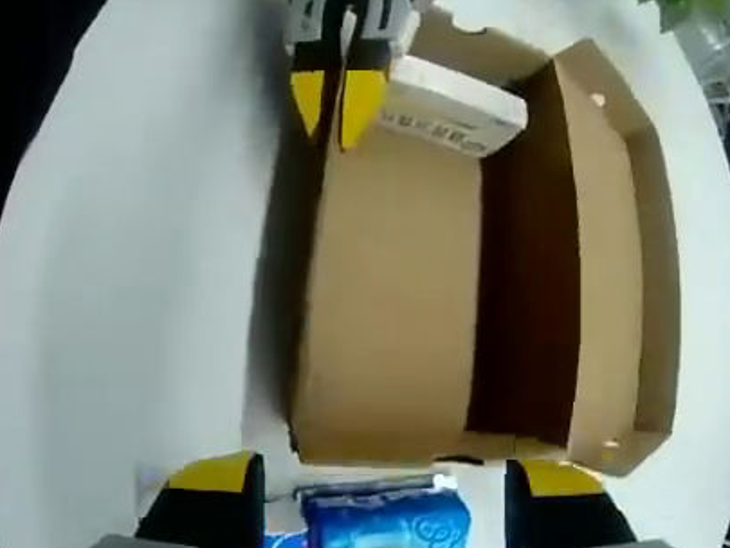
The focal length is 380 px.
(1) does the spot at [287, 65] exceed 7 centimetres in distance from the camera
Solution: Yes
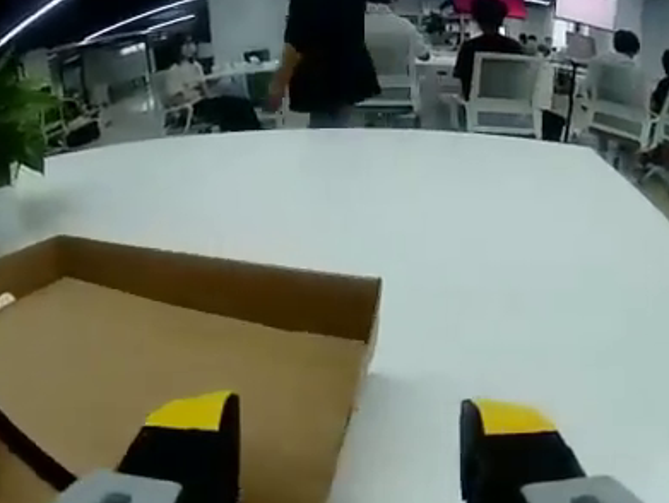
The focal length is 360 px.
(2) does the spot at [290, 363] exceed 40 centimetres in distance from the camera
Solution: No
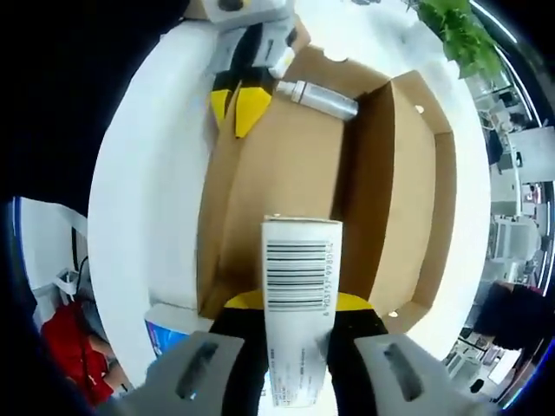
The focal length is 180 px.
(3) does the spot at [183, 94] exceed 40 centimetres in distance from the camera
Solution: No
